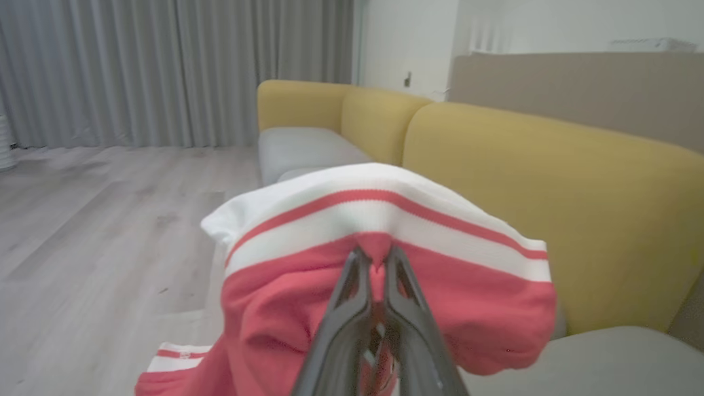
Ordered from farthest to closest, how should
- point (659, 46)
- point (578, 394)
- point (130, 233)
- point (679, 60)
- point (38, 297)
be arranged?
1. point (130, 233)
2. point (38, 297)
3. point (659, 46)
4. point (679, 60)
5. point (578, 394)

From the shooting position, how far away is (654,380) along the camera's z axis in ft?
1.424

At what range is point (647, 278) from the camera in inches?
24.71

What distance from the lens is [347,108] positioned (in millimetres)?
2539

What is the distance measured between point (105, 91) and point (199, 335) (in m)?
2.998

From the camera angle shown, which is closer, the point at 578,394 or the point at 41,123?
the point at 578,394

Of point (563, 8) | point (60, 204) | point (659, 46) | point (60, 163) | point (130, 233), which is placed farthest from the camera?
point (60, 163)

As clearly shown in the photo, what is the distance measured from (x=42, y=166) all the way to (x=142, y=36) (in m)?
1.333

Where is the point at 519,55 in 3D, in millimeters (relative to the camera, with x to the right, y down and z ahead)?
(658, -562, 1306)

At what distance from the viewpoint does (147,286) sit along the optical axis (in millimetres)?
1227

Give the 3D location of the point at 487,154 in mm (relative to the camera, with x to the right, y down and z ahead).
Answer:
(428, -137, 1032)

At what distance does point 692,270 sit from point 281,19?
347.8 cm

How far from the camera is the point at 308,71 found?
348.2cm

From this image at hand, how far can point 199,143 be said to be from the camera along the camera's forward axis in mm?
3423

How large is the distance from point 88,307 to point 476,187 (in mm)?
1346

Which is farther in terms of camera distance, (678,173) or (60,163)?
(60,163)

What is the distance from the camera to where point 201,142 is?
134.63 inches

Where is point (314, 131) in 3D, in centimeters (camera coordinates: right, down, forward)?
(-25.5, -46.0, 239.2)

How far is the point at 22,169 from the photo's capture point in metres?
2.446

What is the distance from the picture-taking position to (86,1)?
2.854 meters

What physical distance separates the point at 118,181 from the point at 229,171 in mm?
716

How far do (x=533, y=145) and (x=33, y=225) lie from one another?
7.168ft
